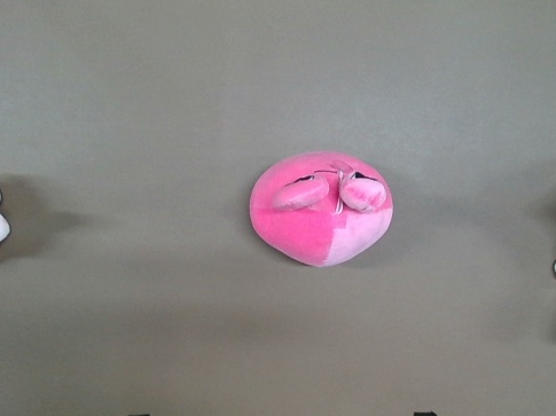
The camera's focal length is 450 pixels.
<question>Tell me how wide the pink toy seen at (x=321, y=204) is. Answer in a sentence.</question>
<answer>The pink toy seen at (x=321, y=204) has a width of 17.3 cm.</answer>
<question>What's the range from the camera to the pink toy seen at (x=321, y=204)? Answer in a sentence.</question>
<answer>Seen from the camera, the pink toy seen at (x=321, y=204) lies at a depth of 51.7 cm.</answer>
